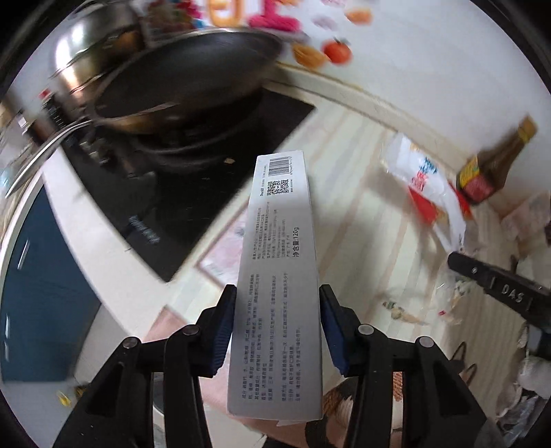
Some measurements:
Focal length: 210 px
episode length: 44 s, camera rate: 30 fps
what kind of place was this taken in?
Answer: it looks like a kitchen, with a stove and a light-coloured countertop.
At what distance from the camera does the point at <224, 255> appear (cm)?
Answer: 25.3
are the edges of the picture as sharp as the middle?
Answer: no, they're blurrier
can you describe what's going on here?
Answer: a black gripper is holding a long, pale grey box with small print and a barcode over a kitchen counter. a dark pan sits on a black stovetop at the upper left, and there's a bottle and some clear plastic-looking items on the right. part of another black gripper shows at the right edge.
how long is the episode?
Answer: the episode is 44 s long.
